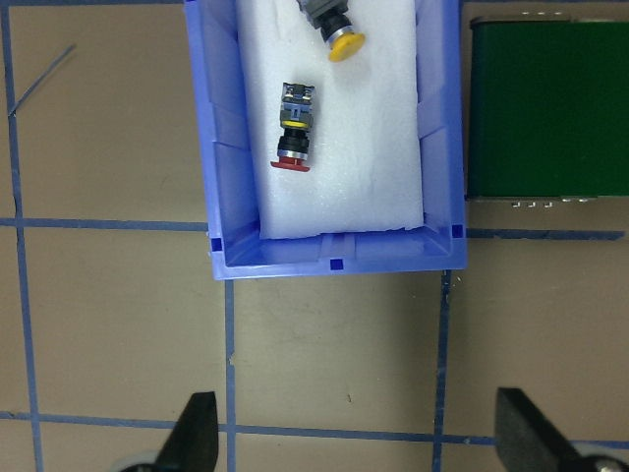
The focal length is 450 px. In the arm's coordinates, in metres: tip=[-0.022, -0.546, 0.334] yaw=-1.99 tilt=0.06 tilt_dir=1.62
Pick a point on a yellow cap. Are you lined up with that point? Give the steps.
Yellow cap: at (348, 44)
Spot straight below the gripper: (346, 275)
Gap right in the image ≈ 0.003 m
Gap up in the image ≈ 0.199 m
Image right, in the arm's axes = (cos(yaw), sin(yaw)) = (cos(-1.99), sin(-1.99)) = (-0.407, -0.913)
Image up, in the arm's axes = (-sin(yaw), cos(yaw)) = (0.913, -0.407)
Move = gap right × image right + gap up × image up = 0.003 × (-0.407, -0.913) + 0.199 × (0.913, -0.407) = (0.180, -0.084) m
Goal = tip + move = (-0.022, -0.546) + (0.180, -0.084) = (0.158, -0.630) m
Distance to move = √(0.180² + (-0.084)²) = 0.199 m
Lined up (within 0.02 m)? 0.199 ≥ 0.02, so no
